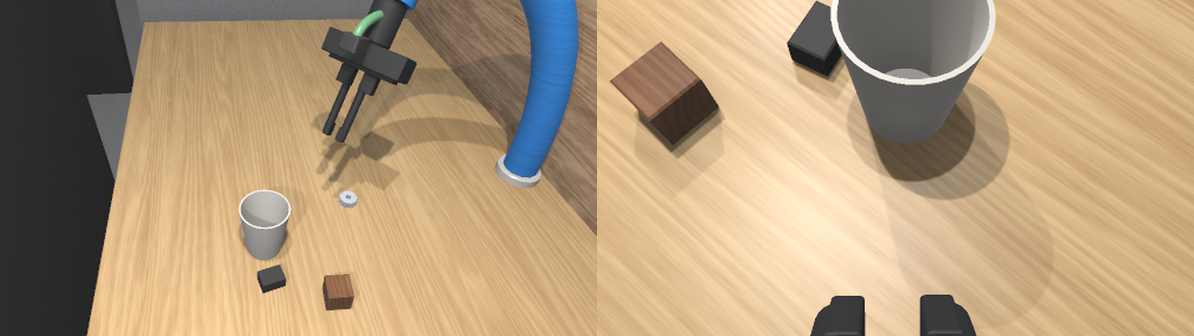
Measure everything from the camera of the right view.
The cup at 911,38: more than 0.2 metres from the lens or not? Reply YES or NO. YES
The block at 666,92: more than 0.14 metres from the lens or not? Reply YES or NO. YES
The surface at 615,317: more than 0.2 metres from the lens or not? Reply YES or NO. YES
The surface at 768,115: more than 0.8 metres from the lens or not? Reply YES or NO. NO
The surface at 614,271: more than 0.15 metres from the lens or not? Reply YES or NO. YES
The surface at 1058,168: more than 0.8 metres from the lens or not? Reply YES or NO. NO
